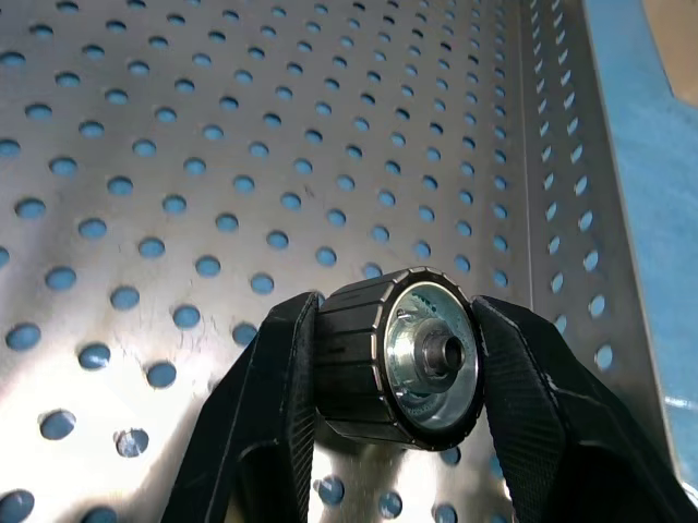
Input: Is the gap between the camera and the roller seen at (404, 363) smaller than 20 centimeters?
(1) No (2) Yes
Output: (2)
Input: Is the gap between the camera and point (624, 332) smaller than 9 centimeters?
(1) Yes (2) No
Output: (2)
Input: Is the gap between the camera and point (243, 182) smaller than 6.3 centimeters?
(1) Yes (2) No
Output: (2)
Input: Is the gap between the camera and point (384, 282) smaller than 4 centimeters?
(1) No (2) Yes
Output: (1)
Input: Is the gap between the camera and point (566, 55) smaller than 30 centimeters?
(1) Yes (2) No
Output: (1)
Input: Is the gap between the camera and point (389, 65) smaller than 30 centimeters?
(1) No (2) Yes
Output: (2)
